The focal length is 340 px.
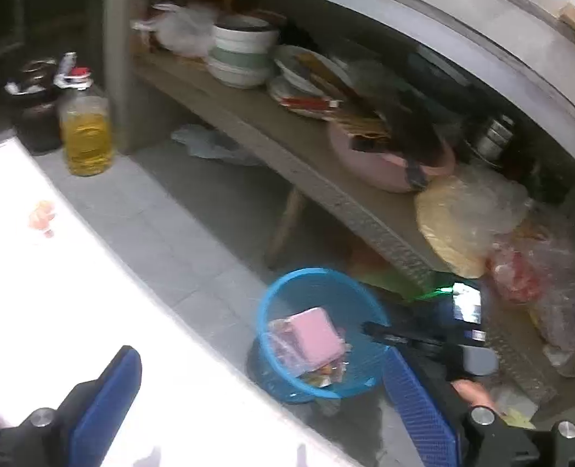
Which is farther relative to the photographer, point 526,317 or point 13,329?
point 526,317

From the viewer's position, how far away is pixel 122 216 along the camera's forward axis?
0.872 m

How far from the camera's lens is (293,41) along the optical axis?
2.986ft

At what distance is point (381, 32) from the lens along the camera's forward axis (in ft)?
2.524

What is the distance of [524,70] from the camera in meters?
0.245

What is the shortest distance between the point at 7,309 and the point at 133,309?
0.113 m

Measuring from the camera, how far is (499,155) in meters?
0.685

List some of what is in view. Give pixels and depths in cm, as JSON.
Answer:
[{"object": "grey floor tiles", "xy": [174, 218], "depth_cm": 91.5}, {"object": "pink basin", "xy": [387, 158], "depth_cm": 52.4}, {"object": "concrete counter", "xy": [469, 16], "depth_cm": 25.0}, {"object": "low shelf", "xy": [261, 131], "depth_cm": 64.9}]

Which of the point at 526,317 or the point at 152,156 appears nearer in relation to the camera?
the point at 526,317

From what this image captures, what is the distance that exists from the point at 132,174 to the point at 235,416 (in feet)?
3.156

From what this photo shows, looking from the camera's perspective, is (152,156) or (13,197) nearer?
(13,197)

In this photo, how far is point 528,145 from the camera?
2.071 feet

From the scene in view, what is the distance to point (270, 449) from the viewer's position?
0.196 metres

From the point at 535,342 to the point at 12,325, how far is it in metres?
0.743

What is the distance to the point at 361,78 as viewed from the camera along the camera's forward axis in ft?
2.277

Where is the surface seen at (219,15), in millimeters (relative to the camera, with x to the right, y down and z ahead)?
(-166, -575, 735)

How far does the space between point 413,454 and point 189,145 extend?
115.2cm

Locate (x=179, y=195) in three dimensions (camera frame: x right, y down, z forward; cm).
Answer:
(-32.2, -11.7, 97.4)
